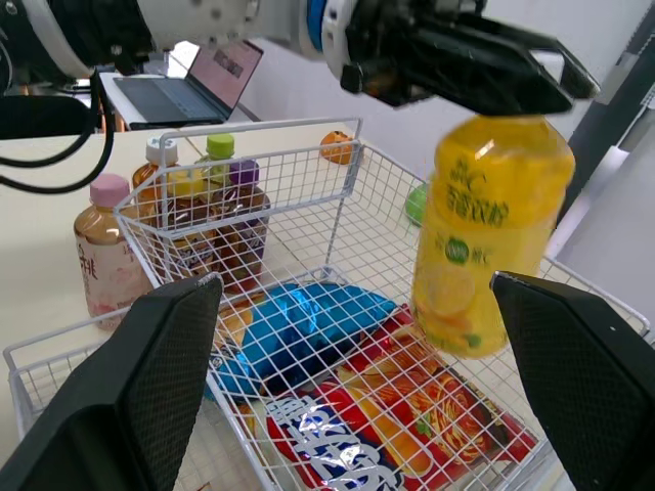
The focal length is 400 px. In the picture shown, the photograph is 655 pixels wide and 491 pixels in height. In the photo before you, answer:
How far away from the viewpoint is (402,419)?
0.305 metres

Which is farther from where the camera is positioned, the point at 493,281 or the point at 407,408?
the point at 407,408

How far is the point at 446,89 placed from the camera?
17.1 cm

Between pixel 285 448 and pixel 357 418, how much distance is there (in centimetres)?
5.7

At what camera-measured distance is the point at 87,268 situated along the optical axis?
360 mm

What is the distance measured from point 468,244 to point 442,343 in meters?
0.084

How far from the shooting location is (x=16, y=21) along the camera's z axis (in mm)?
206

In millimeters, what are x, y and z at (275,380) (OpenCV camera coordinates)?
(-42, 104, 316)

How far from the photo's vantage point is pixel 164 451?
0.220 feet

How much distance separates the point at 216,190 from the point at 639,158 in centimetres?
70.3

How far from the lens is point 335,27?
18.1 centimetres

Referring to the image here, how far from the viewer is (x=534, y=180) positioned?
17.0 centimetres

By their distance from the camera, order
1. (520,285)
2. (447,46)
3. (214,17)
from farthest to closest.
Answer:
(214,17) → (447,46) → (520,285)

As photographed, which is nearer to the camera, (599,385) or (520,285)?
(599,385)

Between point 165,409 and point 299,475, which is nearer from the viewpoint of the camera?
point 165,409

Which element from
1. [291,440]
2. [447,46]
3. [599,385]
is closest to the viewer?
[599,385]

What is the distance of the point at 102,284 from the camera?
361mm

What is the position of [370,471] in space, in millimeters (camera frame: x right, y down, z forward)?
(29, 151, 270)

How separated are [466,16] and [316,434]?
0.879 feet

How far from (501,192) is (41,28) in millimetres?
246

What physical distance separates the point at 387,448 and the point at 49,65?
1.056 ft

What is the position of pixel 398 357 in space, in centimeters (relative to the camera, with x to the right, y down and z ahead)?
(6.4, 9.9, 36.4)

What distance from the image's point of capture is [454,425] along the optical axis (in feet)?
1.035
